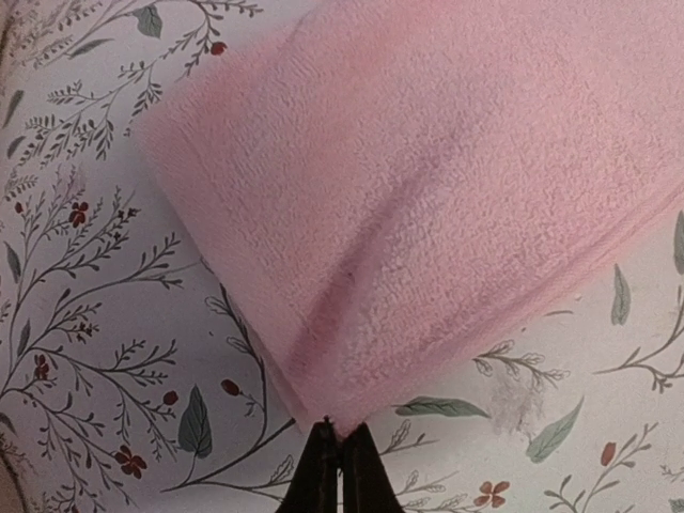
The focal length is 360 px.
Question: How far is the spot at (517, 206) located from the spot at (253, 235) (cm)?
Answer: Roughly 9.7 cm in a straight line.

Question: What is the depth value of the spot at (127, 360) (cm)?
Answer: About 14.2 cm from the camera.

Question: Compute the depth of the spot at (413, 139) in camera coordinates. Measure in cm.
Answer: I'd estimate 12.6 cm.

